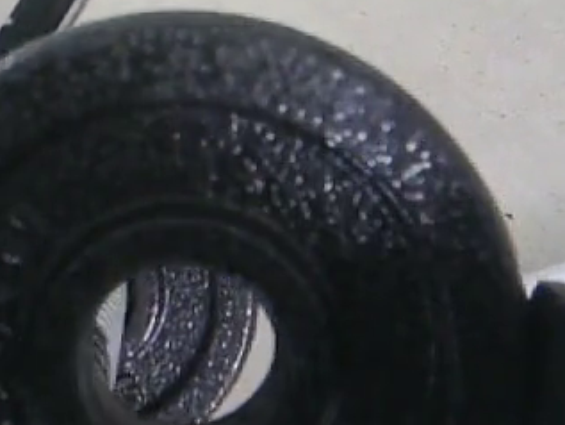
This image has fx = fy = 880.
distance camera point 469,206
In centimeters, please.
9.6 centimeters
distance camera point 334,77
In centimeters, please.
9.1 centimeters
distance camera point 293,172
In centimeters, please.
9.3 centimeters
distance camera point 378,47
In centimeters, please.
44.5 centimeters
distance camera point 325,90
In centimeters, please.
9.1 centimeters
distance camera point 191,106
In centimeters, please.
9.0 centimeters
